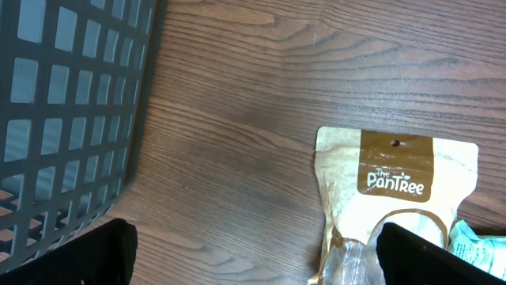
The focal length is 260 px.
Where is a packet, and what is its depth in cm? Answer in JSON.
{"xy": [398, 178], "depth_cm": 24.6}
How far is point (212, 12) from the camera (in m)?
0.290
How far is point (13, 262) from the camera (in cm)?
17.5
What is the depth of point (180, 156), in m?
0.317
